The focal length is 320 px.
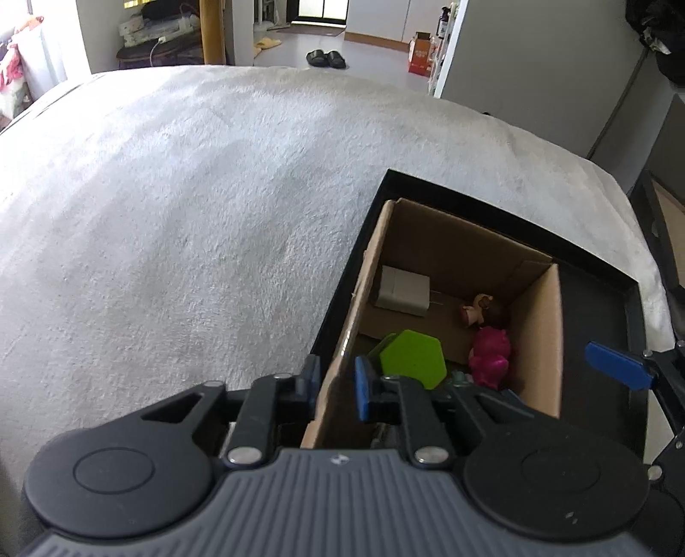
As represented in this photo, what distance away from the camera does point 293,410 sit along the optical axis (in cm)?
9.5

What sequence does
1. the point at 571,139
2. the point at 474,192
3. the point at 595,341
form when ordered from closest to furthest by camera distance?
the point at 595,341
the point at 474,192
the point at 571,139

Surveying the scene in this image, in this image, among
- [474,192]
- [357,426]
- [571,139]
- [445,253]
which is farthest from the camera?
[571,139]

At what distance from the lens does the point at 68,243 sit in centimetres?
28.9

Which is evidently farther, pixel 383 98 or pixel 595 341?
pixel 383 98

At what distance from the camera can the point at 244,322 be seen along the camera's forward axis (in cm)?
26.0

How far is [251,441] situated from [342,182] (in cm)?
34.1

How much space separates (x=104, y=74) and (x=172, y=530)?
112.1 cm

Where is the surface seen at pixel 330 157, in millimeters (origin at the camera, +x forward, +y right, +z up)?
(396, -9, 168)

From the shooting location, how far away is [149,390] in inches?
8.74

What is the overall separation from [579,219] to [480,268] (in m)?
0.332

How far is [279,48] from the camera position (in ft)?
5.791

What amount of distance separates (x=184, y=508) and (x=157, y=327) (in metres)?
0.247

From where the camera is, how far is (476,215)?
337 mm

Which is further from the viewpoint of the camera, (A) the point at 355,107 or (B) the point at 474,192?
(A) the point at 355,107

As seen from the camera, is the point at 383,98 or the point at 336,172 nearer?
the point at 336,172

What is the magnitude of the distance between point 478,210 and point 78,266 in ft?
1.514

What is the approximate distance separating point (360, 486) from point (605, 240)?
56.1 centimetres

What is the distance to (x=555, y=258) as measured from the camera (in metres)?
0.331

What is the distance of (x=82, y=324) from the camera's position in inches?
9.54

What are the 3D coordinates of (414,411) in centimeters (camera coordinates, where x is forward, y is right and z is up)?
(7.9, 2.1, -3.3)

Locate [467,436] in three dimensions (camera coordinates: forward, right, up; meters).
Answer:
(0.073, 0.035, -0.040)

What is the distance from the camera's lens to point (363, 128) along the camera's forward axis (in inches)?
17.79
